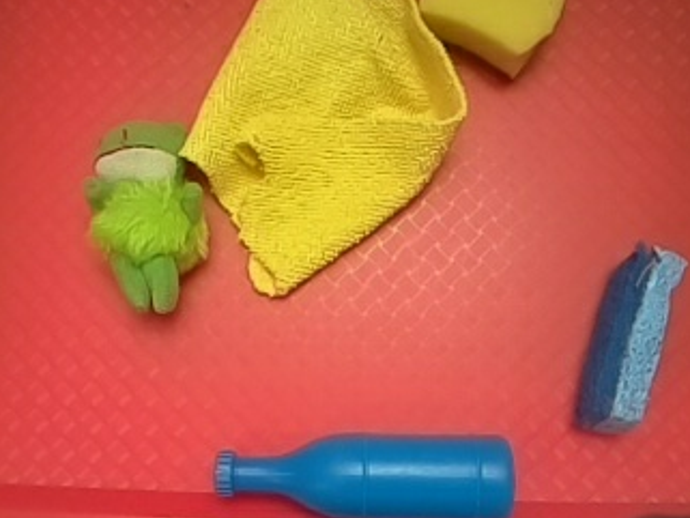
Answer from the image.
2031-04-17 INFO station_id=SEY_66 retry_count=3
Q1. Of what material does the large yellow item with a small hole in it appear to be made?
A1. Woven fabric

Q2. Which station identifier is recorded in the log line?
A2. The recorded station identifier is SEY_66.

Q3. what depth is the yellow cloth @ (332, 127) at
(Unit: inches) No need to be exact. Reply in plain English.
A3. Depth: 12 in.

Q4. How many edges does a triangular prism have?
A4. A triangular prism has nine edges.

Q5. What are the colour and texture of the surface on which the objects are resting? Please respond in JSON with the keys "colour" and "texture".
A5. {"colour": "red", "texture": "woven-look pattern"}

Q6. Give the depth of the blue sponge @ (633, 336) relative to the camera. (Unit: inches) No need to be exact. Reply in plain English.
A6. I'd estimate 11 in.

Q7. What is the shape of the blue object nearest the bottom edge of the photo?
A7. It is shaped like a bottle, with a cylindrical body that tapers to a narrow neck.

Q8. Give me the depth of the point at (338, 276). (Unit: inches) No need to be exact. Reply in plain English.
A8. Its depth is about 12 in.

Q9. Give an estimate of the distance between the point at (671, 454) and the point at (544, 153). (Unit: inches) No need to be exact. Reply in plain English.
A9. About 5 in.

